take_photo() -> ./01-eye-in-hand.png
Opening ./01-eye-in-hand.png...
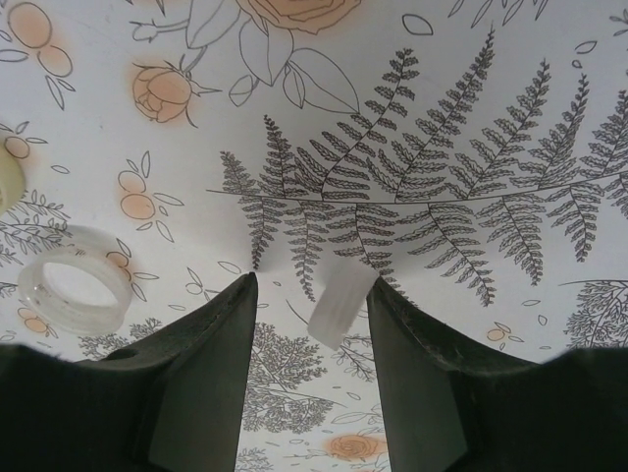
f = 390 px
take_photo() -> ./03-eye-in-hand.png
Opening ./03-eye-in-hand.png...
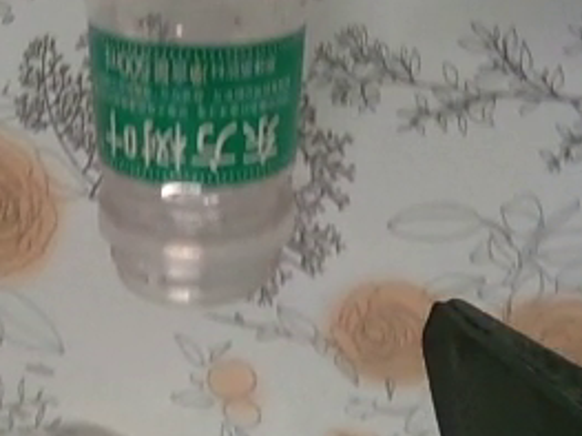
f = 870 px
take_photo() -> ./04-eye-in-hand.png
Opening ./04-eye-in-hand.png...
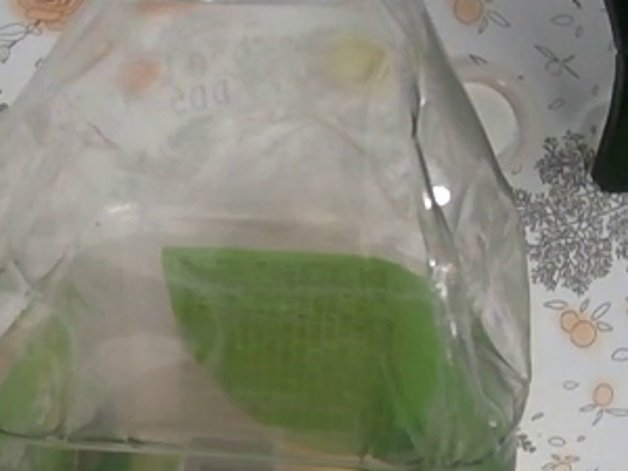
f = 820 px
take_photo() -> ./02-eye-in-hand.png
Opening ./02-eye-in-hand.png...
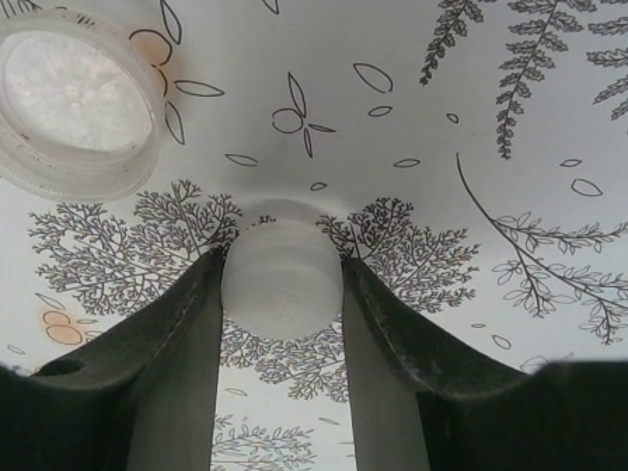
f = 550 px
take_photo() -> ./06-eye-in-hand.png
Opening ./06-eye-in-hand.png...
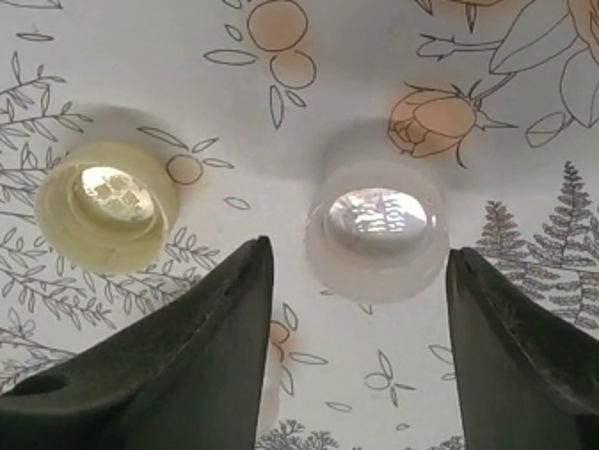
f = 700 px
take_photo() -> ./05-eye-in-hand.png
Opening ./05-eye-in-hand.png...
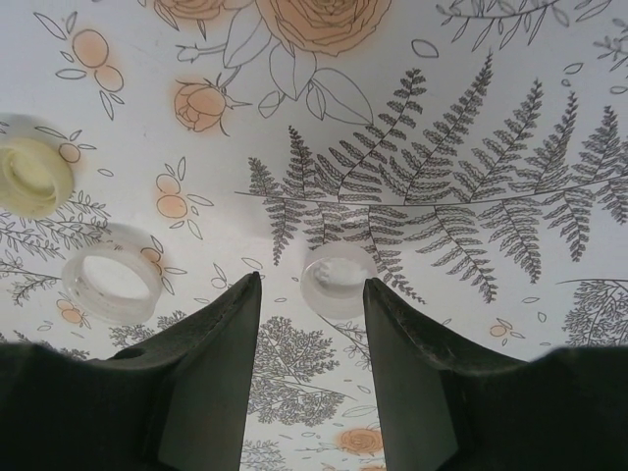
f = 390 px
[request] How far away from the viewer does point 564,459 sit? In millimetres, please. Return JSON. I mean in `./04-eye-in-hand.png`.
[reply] {"value_mm": 308}
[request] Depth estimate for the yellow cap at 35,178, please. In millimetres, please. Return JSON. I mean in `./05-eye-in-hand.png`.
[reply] {"value_mm": 154}
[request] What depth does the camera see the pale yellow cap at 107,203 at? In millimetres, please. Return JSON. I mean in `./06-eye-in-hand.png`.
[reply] {"value_mm": 173}
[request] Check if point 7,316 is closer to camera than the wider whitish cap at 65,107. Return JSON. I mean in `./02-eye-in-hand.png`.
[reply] {"value": false}
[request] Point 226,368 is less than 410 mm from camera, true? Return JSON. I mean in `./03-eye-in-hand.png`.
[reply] {"value": true}
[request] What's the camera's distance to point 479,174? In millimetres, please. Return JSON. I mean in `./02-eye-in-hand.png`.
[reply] {"value_mm": 130}
